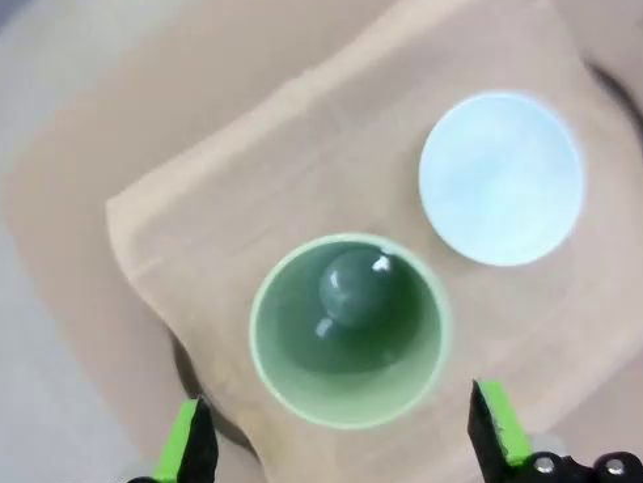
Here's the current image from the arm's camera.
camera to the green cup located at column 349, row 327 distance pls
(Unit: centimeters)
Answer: 35.1
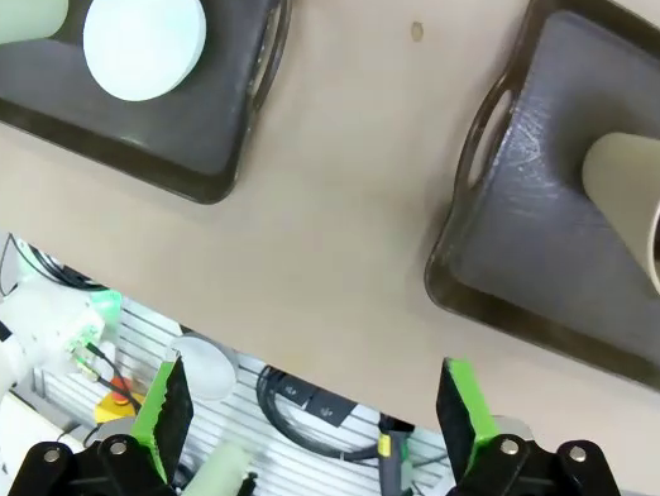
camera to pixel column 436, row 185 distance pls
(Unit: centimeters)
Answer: 37.1
